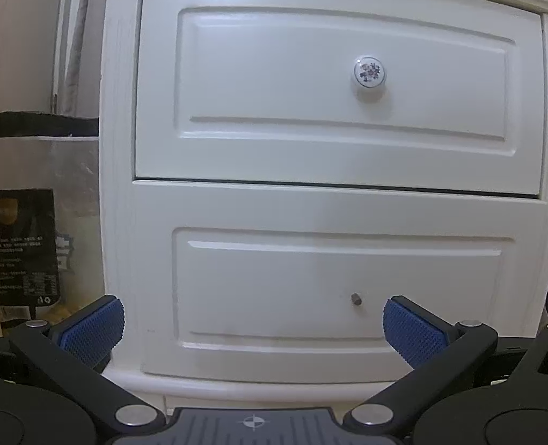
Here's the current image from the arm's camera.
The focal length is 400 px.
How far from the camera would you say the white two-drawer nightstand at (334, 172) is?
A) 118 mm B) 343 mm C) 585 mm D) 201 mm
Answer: B)
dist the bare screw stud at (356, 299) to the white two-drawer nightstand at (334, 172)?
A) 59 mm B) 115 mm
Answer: B)
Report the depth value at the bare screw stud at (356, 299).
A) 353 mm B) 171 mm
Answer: A)
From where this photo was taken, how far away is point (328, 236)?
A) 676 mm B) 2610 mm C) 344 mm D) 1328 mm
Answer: C)
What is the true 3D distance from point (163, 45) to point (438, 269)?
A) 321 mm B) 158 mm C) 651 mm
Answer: A)
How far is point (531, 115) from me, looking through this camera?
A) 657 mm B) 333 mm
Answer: B)
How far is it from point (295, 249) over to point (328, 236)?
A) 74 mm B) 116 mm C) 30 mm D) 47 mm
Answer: C)
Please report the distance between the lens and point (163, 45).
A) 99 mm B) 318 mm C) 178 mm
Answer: B)
